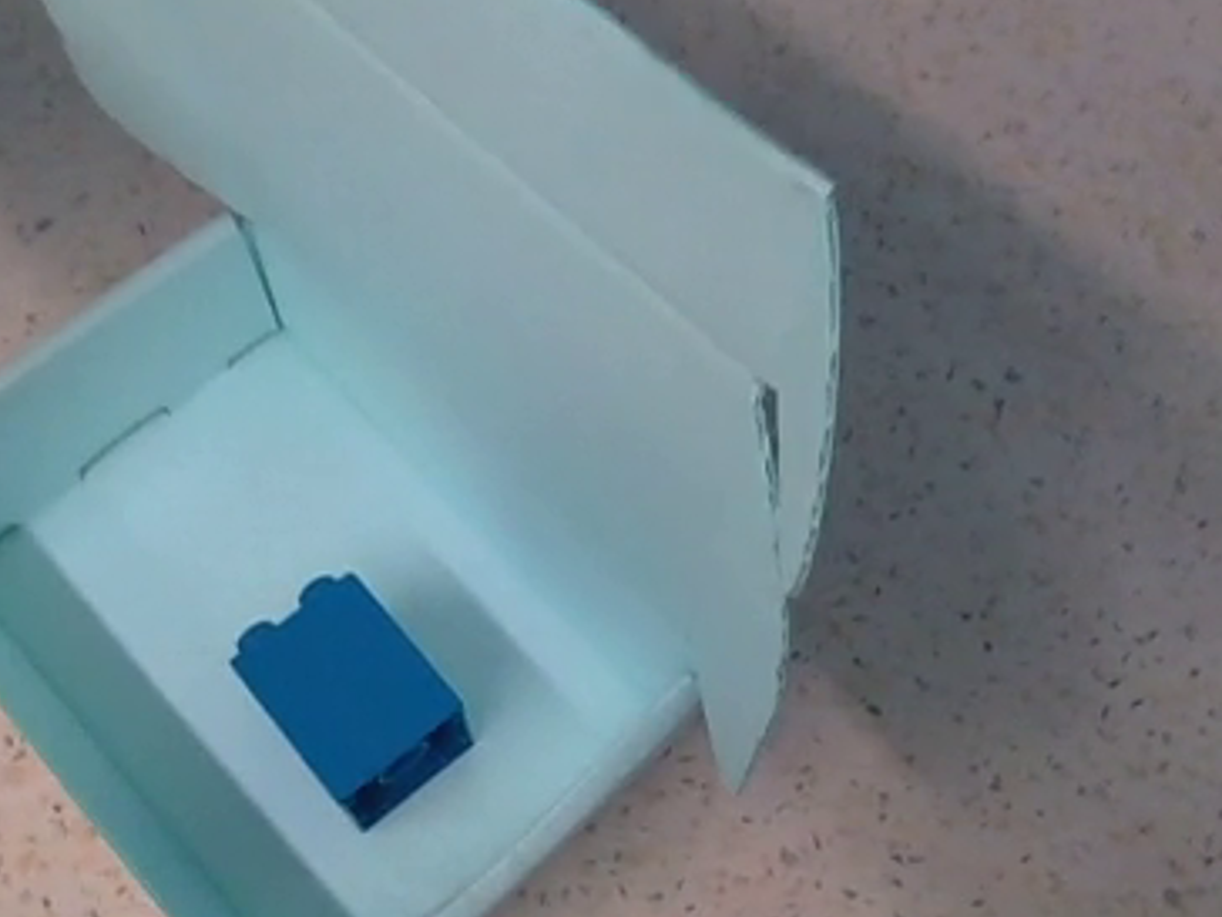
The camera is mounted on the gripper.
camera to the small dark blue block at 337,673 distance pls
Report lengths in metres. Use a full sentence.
From where the picture was taken, the small dark blue block at 337,673 is about 0.27 m away.

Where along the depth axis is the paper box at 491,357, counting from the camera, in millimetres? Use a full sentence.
The estimated depth of the paper box at 491,357 from the camera is 234 mm.

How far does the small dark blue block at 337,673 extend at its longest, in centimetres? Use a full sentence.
Taking its longest dimension, the small dark blue block at 337,673 measures about 5 cm.

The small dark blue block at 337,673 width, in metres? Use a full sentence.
To fit around the small dark blue block at 337,673, the fingers should spread 0.03 m.

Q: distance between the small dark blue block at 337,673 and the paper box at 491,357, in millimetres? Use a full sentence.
A straight line from the small dark blue block at 337,673 to the paper box at 491,357 would be 75 mm long.

